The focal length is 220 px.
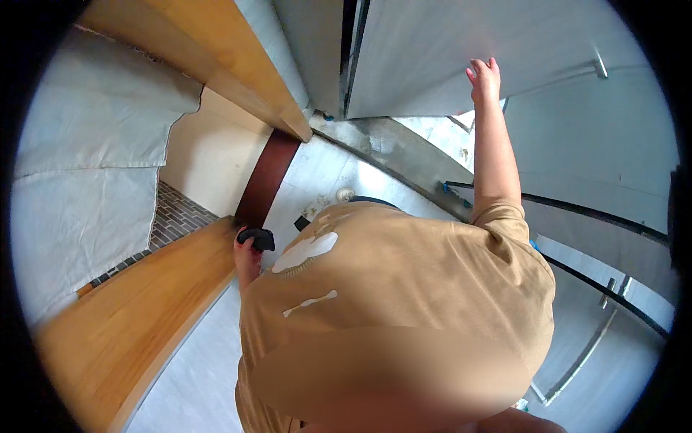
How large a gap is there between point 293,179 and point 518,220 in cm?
116.9

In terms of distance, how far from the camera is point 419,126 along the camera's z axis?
105.3 centimetres

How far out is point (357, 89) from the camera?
0.569 m

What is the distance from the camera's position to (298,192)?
1.265 m

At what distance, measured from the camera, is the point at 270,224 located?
4.237 ft

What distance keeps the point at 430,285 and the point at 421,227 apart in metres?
0.068

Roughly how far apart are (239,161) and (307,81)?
81.2 cm

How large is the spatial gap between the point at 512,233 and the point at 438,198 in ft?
3.298

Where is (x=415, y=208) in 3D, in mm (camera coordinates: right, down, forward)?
(408, -76, 1295)

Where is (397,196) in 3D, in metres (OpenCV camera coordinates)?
(0.295, -0.144, 1.290)

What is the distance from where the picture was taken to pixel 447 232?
22.2 centimetres

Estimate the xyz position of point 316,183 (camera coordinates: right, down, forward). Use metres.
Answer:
(-0.185, -0.218, 1.270)

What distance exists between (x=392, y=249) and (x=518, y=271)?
0.444 ft

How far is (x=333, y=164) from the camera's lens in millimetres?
1255

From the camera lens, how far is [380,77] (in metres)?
0.499

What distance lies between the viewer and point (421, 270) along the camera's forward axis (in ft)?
0.633

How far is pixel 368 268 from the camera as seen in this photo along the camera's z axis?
0.213 metres
